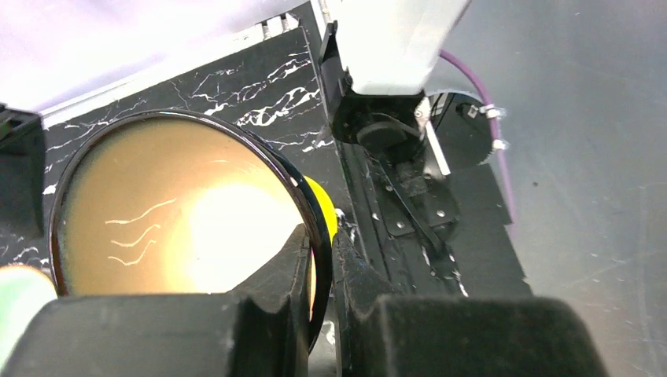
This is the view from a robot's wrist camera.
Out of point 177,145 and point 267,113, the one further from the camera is point 267,113.
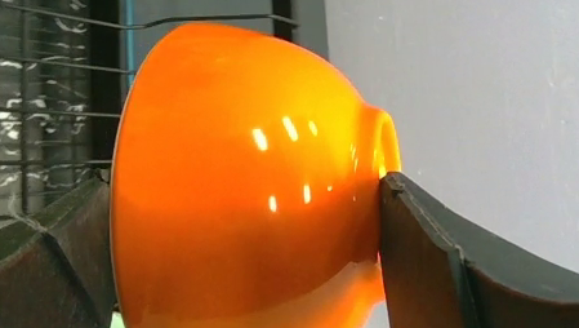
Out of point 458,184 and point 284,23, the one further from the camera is point 458,184.
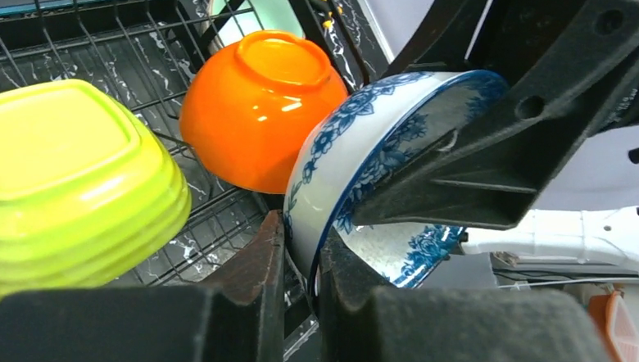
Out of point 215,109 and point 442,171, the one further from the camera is point 215,109.
